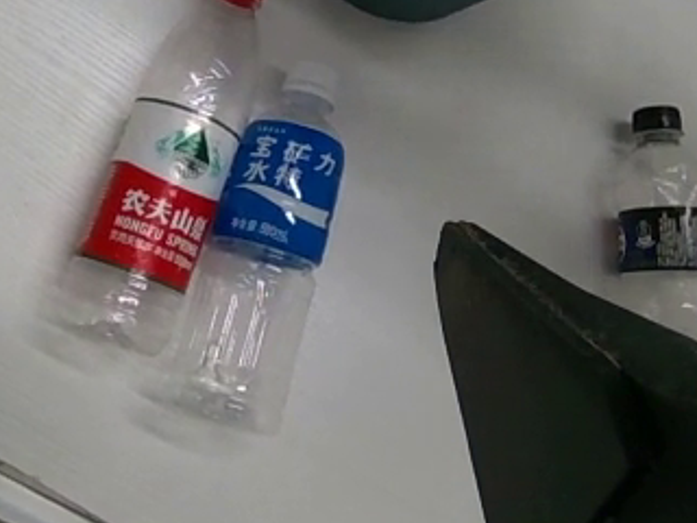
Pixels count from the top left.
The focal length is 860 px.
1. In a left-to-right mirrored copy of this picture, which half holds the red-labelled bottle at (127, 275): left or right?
right
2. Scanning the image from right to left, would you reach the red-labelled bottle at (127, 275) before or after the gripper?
after
